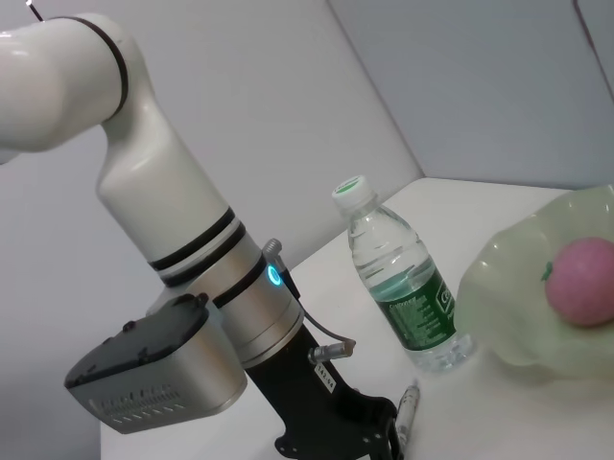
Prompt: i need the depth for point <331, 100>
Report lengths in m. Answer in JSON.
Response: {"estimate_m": 0.877}

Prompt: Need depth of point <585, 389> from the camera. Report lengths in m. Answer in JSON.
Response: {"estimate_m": 0.400}

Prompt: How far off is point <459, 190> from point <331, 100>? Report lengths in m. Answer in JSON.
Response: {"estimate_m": 0.235}

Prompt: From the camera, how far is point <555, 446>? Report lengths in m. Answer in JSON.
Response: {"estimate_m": 0.374}

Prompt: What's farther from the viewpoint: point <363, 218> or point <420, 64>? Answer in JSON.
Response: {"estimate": "point <420, 64>"}

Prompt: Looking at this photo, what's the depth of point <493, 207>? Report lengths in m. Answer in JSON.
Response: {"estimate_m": 0.709}

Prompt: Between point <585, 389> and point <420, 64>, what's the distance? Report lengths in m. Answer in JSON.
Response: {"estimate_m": 0.473}

